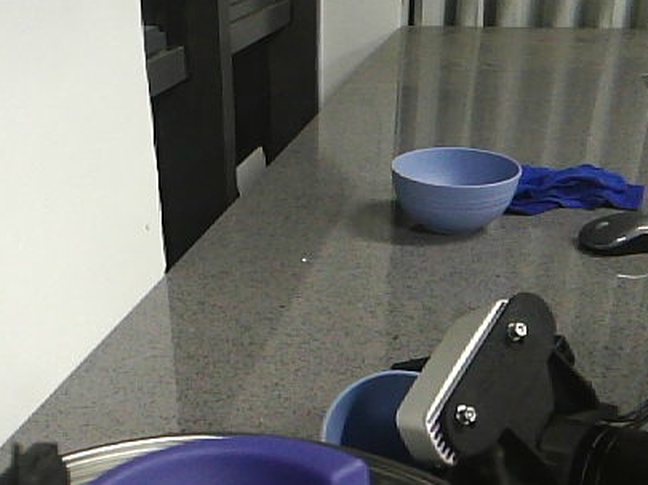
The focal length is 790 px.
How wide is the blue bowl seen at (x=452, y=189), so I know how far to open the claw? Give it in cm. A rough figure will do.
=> 13cm
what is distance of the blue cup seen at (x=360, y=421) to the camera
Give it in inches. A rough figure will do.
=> 17in
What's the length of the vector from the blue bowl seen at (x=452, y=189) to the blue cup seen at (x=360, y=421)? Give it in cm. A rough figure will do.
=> 47cm
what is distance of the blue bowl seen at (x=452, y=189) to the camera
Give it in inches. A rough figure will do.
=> 33in
